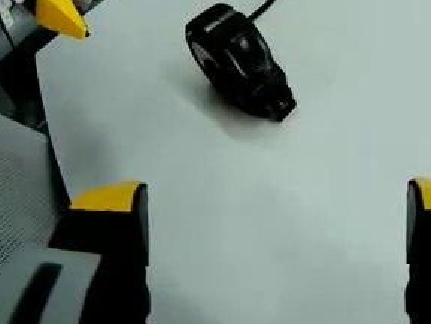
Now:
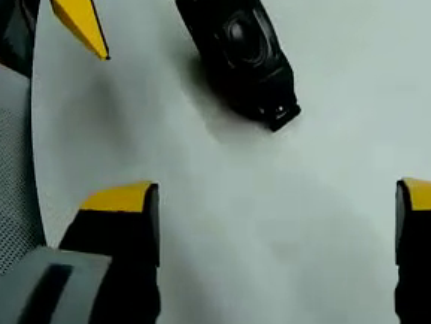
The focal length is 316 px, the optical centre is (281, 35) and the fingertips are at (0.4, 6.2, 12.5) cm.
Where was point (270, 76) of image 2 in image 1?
[268, 81]
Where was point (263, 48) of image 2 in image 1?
[263, 58]
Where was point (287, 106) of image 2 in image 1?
[285, 100]
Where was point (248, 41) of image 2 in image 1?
[253, 52]
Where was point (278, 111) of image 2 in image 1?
[280, 105]
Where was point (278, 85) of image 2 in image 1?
[275, 86]
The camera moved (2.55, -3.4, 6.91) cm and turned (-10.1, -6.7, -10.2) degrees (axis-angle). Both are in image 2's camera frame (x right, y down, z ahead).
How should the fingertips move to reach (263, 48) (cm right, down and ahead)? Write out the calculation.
Match in image 1: (263, 58)
Lens distortion: small
Without the rotation = (263, 58) rotated by (10.1, 6.7, 10.2) degrees = (301, 2)
Shift in y = 2 − 48 = -46 px
Pixels from centre = 2 − 35 = -33 px
Depth = (focal length × move down − pixels from centre × move ahead) ÷ shift = (316 × (-3.4) − (-33) × 6.91) ÷ (-46) = (-1074.4 − (-228.03)) ÷ (-46) = -846.37 ÷ (-46) = 18.4 cm
Right of the camera = (x − centre x) × depth ÷ focal length = (263 − 281) × 18.4 ÷ 316 = -1.0 cm
Down from the camera = (y − centre y) × depth ÷ focal length = (48 − 35) × 18.4 ÷ 316 = 0.8 cm
From the fingertips = (right, down, depth) − fingertips = (-1.0, 0.8, 18.4) − (0.4, 6.2, 12.5) = (-1.4, -5.4, 5.9) cm
Would closing now pinch that exact spot? no
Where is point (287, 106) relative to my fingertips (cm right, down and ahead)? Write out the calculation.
Match in image 1: (285, 100)
Lens distortion: small
Without the rotation = (285, 100) rotated by (10.1, 6.7, 10.2) degrees = (315, 47)
Shift in y = 47 − 106 = -59 px
Pixels from centre = 47 − 35 = 12 px
Depth = (focal length × move down − pixels from centre × move ahead) ÷ shift = (316 × (-3.4) − 12 × 6.91) ÷ (-59) = (-1074.4 − 82.92) ÷ (-59) = -1157.32 ÷ (-59) = 19.6 cm
Right of the camera = (x − centre x) × depth ÷ focal length = (287 − 281) × 19.6 ÷ 316 = 0.4 cm
Down from the camera = (y − centre y) × depth ÷ focal length = (106 − 35) × 19.6 ÷ 316 = 4.4 cm
From the fingertips = (right, down, depth) − fingertips = (0.4, 4.4, 19.6) − (0.4, 6.2, 12.5) = (0.0, -1.8, 7.1) cm
Would closing now pinch that exact spot? no
